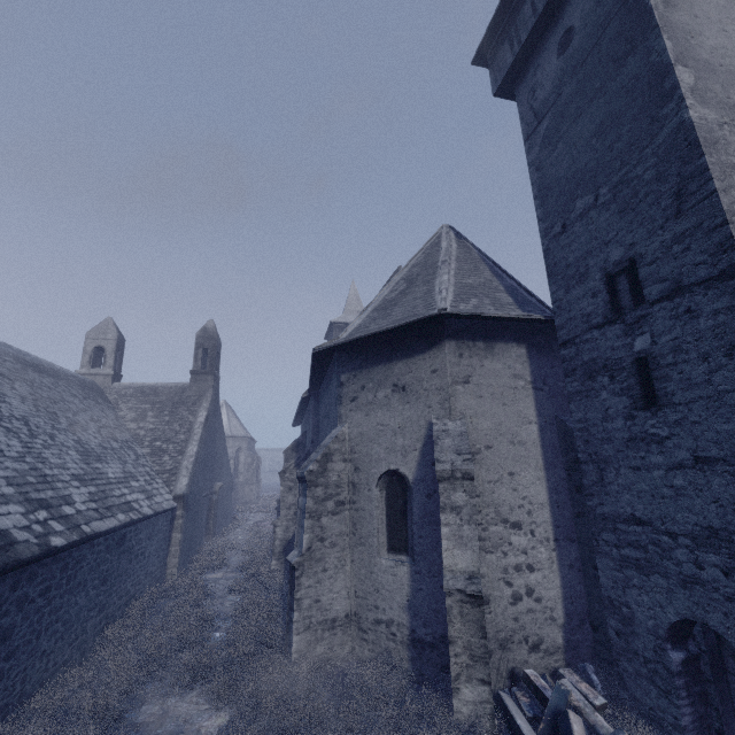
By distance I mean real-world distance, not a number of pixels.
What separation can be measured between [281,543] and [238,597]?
247 cm

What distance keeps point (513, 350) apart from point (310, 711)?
25.4 ft

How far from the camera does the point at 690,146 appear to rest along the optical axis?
5.33 meters

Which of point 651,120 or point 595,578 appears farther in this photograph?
point 595,578

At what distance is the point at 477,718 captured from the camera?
552 centimetres

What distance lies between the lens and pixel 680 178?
546cm

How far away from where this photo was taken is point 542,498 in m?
7.73

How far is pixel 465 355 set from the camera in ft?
27.0

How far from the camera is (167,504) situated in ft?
44.1

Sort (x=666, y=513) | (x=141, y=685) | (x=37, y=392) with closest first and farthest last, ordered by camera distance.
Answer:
1. (x=666, y=513)
2. (x=141, y=685)
3. (x=37, y=392)

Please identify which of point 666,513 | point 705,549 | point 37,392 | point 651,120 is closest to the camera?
point 705,549

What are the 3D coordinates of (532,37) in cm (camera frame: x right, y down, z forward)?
(387, -776, 863)

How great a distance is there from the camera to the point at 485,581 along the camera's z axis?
7.07m

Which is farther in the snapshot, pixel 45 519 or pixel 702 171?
pixel 45 519

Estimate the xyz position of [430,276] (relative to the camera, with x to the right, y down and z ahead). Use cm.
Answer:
(169, -247, 995)

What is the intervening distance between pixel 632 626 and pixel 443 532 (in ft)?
10.9

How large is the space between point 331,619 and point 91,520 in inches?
237

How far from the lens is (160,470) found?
16.0m

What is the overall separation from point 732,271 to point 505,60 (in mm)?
8168

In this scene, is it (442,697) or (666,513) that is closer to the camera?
(666,513)

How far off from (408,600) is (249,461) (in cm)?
3896

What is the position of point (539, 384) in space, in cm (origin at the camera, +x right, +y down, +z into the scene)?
(393, 38, 841)

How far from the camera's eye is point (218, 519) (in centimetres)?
2316
